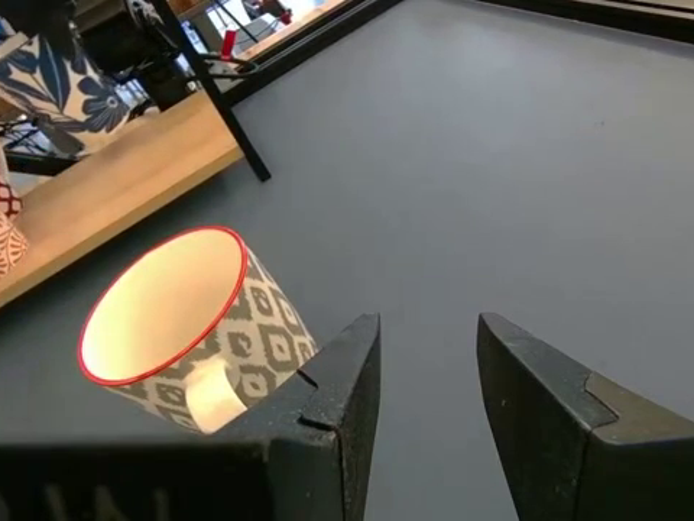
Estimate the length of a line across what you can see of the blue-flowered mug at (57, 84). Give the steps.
Actual size ≈ 8.1 cm
Endpoints: (38, 114), (82, 49)
Size in the image = √((82 - 38)² + (114 - 49)²) = 78 px
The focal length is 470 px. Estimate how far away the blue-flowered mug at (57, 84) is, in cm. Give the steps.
Depth = focal length × actual size / size in the image = 470 × 8.1 / 78 = 48.8 cm
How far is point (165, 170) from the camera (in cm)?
45.6
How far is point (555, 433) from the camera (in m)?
0.069
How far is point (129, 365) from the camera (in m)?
0.202
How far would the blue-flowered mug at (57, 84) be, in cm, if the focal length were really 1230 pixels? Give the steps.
Depth = focal length × actual size / size in the image = 1230 × 8.1 / 78 = 127.7 cm
